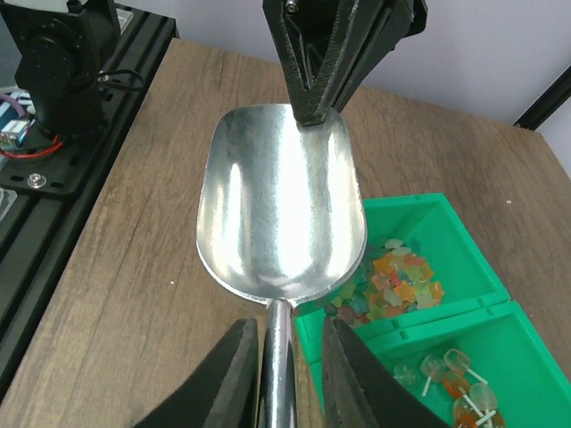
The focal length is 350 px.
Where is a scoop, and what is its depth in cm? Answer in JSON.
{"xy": [282, 227], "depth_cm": 13.4}
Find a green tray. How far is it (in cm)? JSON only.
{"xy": [506, 349], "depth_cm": 29.6}
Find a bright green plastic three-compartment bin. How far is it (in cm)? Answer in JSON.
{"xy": [473, 320], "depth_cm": 27.5}
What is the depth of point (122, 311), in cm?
29.2
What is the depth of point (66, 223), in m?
0.327
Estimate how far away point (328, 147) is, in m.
0.155
